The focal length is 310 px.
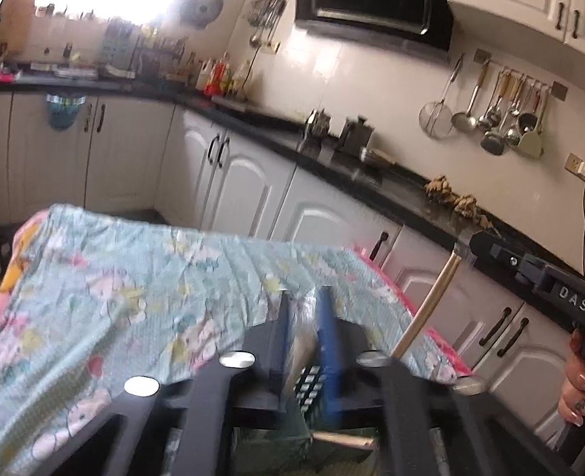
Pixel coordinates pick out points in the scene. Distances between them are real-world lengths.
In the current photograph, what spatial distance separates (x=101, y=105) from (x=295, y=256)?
111.6cm

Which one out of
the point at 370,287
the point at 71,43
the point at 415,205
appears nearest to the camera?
the point at 370,287

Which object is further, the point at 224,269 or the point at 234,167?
the point at 234,167

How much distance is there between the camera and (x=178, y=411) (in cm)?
6.3

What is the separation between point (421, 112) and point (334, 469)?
1317 mm

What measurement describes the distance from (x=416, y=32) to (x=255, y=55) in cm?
108.1

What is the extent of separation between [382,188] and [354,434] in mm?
724

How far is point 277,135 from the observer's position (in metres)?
1.08

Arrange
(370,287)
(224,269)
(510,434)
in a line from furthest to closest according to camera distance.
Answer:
(370,287)
(224,269)
(510,434)

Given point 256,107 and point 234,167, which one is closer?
point 234,167

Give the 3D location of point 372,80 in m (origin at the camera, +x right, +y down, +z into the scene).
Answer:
(0.381, -0.755, 1.319)

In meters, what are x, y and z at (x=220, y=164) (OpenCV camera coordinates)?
(-0.293, -0.297, 1.213)

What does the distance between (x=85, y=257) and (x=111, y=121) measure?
1032mm

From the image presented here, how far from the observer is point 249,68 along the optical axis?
1.72 m

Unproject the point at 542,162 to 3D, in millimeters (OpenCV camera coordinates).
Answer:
(996, -293, 906)

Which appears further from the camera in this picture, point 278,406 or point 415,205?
point 415,205

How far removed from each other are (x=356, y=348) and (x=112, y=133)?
1.48 meters

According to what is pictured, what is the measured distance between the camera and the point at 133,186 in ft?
4.74

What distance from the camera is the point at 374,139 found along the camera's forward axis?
136.3 cm

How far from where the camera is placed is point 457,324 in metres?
0.72

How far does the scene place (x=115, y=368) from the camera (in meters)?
0.30

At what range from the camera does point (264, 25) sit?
1.66 meters

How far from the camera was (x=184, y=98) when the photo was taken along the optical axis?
4.330ft
